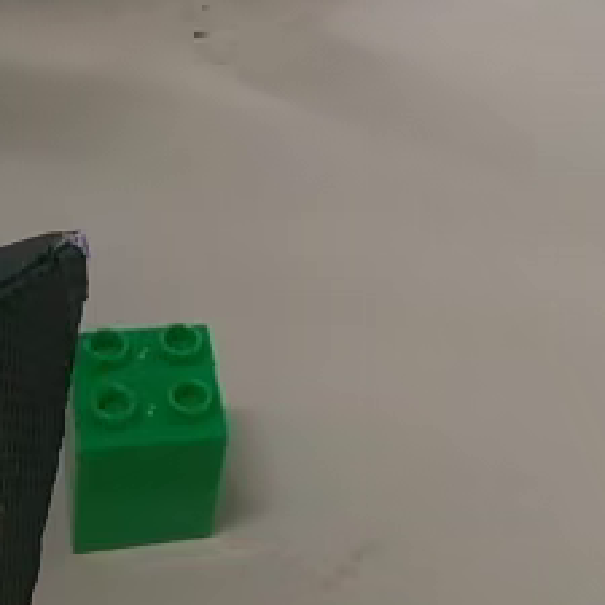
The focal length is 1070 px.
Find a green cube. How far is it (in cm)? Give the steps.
Location: (146, 399)
Edges: (146, 329), (150, 542)
Span in the image = sqrt((150 - 146)^2 + (542 - 329)^2) = 213 px
Real span: about 4.6 cm
Distance from the camera = focal length * real span / span in the image = 1070 * 4.6 / 213 = 23.1 cm
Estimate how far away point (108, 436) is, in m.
0.210
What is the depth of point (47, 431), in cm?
8.9
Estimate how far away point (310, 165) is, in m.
0.346
